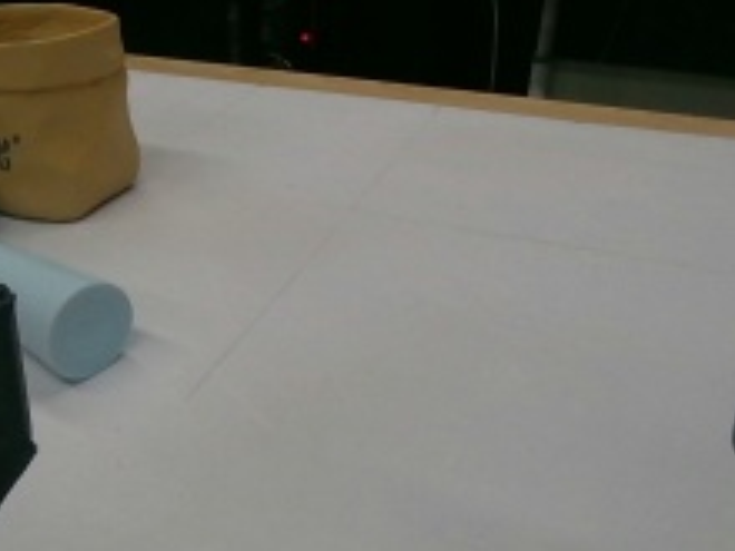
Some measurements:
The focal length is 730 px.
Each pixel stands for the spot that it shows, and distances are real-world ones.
The distance of the point at <135, 155> from the point at <375, 58> is about 1597 mm.
Measured in 3D, the distance from the point at <666, 108> to the point at <709, 549> is 1626 mm.
When the point at <666, 108> and the point at <81, 161> are compared by camera distance, the farther is the point at <666, 108>.
In camera coordinates, the point at <135, 155> has a depth of 325 mm.
Of the point at <355, 335> and the point at <709, 549>, the one nearer the lens is the point at <709, 549>.
Looking through the camera, the point at <599, 348> is about 235 mm away.
The point at <375, 58> is at a depth of 1840 mm.
The direct distance between the point at <81, 161> and the point at <599, 348> works out to 214 mm.
